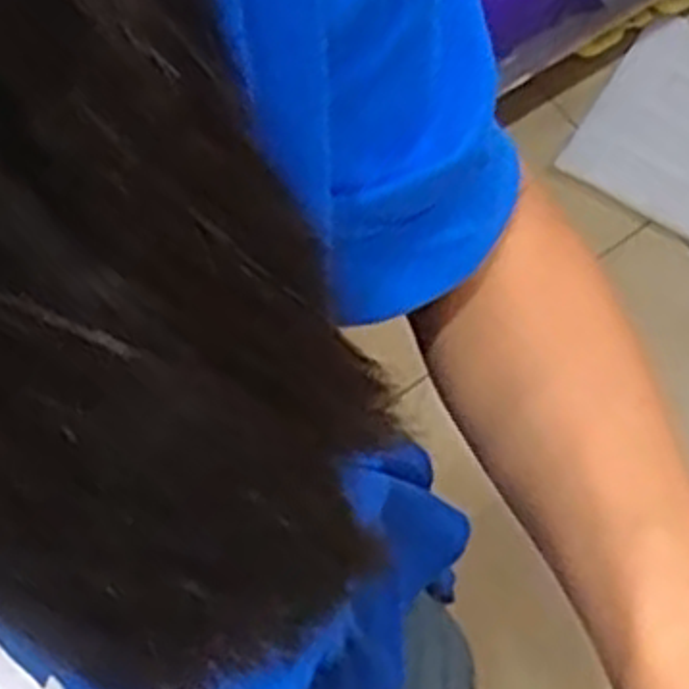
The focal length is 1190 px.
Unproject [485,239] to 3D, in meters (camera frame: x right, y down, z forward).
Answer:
(0.046, -0.034, 0.382)

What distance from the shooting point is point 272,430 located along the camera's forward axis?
25.8 cm

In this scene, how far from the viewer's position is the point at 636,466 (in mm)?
351

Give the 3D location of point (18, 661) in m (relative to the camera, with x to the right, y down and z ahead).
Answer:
(-0.061, 0.059, 0.231)

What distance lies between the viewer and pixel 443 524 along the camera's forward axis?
1.941 feet

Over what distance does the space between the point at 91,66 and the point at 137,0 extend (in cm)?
1.6

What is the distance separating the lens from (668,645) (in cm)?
31.9

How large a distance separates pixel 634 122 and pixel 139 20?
1531 mm

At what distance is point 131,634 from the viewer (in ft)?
0.771

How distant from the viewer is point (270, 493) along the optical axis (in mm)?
262

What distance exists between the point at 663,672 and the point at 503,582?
1023mm

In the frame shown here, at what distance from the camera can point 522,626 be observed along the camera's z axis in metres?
1.307

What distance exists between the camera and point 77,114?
20.2 centimetres

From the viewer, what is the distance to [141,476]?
230mm

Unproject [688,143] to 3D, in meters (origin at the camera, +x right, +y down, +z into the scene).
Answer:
(0.479, -0.280, 1.616)

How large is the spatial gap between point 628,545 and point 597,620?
0.024 m
